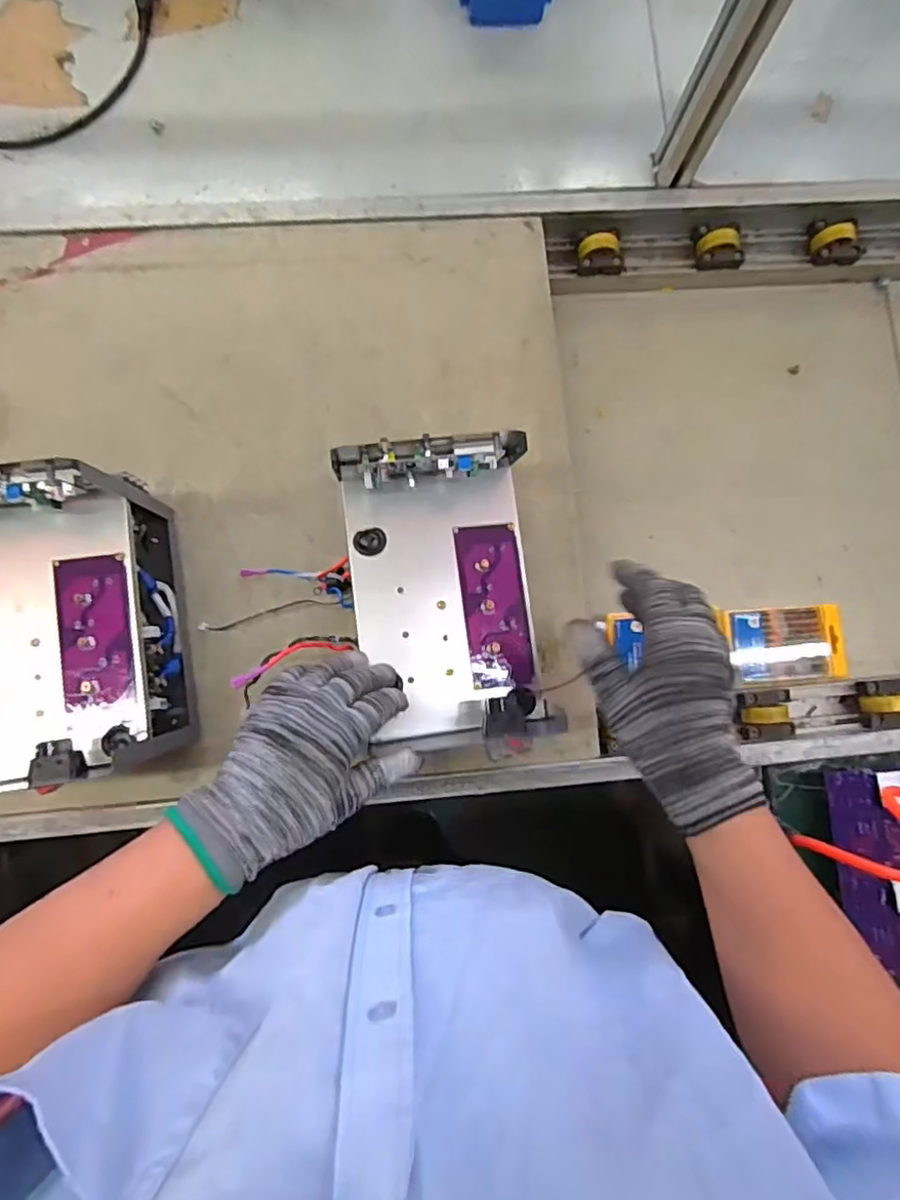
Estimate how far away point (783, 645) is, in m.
0.72
